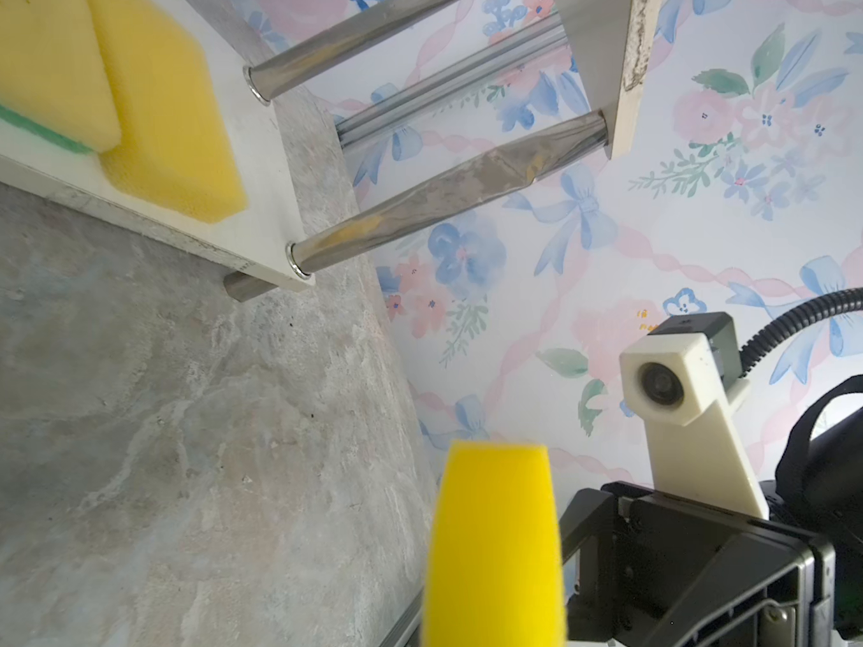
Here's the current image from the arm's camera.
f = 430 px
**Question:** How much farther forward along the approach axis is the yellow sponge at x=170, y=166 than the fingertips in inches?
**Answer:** 7.3 inches.

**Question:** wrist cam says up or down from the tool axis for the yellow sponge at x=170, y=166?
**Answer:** Up.

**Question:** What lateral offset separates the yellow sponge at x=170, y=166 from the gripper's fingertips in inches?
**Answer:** Left 6.5 inches.

